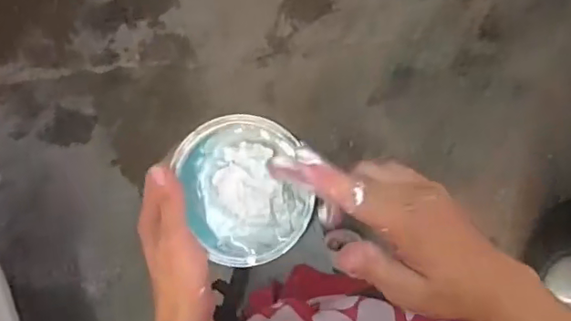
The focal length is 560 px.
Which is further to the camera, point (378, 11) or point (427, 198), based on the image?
point (378, 11)

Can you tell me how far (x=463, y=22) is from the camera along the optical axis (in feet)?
4.68

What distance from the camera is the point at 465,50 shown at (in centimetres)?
143.4

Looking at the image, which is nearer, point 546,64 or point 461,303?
point 461,303

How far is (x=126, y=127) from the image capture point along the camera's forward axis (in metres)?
1.43

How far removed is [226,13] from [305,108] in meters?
0.31

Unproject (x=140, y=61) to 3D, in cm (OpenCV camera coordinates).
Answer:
(-37.6, -25.5, 143.4)

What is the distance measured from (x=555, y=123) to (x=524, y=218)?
0.814 ft

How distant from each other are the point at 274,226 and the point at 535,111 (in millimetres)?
1186

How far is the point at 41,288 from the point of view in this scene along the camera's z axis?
1408 millimetres

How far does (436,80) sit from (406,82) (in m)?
0.08

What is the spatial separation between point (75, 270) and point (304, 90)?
0.76m

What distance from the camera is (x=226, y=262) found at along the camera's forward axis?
1.420 ft

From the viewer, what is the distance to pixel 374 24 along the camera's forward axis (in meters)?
1.39

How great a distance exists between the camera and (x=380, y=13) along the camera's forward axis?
138.9 cm

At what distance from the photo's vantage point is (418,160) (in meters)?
1.46

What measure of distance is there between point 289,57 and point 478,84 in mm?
478

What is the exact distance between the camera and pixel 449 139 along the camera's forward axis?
145.4 centimetres

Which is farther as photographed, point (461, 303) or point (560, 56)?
point (560, 56)

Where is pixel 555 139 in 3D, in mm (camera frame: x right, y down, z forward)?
(660, -48, 1424)

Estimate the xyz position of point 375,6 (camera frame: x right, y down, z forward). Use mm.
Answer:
(214, -369, 1382)
